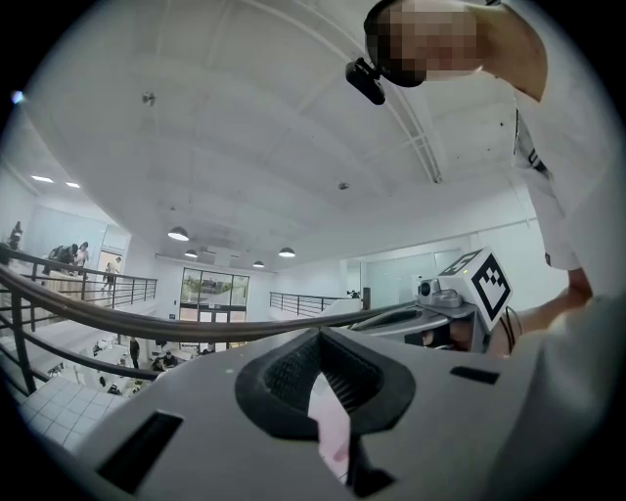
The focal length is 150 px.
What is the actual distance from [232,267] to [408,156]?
23.630 ft

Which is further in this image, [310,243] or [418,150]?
[310,243]

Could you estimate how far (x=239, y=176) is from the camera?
3018 mm

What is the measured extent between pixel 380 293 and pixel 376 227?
2.525 metres

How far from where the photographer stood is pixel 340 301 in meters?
3.047

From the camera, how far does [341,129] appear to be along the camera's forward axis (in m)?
1.949

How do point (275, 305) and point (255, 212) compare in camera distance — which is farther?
point (275, 305)

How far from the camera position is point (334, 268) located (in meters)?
4.776

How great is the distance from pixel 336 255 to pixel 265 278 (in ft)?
13.425

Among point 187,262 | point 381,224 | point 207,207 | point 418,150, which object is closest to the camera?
point 418,150

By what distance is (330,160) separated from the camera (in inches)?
103.87

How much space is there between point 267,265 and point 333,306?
4.808 m

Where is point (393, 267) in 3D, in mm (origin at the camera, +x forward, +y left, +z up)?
(4573, -2635, -501)

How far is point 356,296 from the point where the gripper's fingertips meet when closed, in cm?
535.8

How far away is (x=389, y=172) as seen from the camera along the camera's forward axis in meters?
2.724

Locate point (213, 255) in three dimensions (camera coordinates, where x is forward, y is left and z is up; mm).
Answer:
(5681, 4362, -142)

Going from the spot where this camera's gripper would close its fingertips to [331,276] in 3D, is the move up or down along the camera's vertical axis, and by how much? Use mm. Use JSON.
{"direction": "down", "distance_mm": 737}

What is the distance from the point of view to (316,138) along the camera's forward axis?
83.94 inches

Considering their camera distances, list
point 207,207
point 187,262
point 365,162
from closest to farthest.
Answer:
point 365,162 < point 207,207 < point 187,262

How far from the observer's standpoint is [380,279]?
15.920 ft

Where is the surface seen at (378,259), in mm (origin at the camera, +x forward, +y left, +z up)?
(5001, -2250, -256)

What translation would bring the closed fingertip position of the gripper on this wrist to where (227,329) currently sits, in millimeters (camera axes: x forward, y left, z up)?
(394, 357, -254)

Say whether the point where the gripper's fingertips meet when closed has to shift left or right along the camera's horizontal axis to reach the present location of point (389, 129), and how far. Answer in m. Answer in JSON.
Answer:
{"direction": "right", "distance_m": 1.186}

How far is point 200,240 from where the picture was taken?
5.474m

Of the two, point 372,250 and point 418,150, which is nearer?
point 418,150

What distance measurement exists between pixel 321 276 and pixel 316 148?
390.8cm

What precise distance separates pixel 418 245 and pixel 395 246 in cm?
49.4
